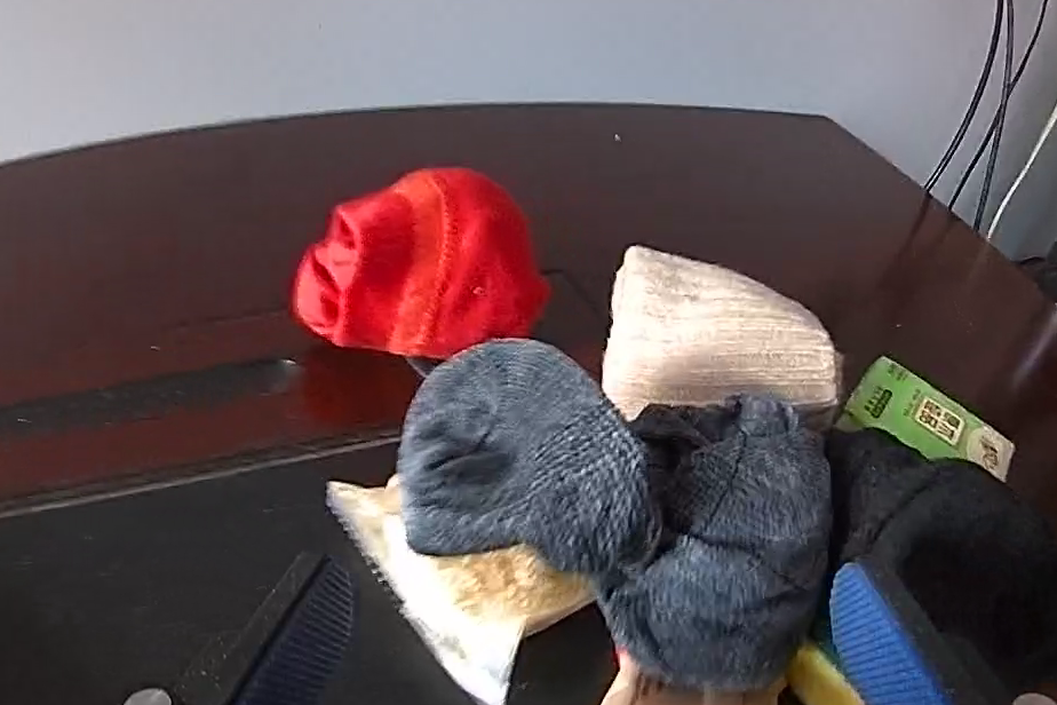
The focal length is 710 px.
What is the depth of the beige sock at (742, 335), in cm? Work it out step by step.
True size ≈ 6.4 cm
Edge pixels: (610, 331), (830, 339)
Size in pixels = sqrt((830 - 610)^2 + (339 - 331)^2) = 220 px
Depth = focal length * true size / size in pixels = 710 * 6.4 / 220 = 20.7 cm
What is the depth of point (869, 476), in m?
0.144
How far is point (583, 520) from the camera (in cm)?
11.0
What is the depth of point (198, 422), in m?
0.188
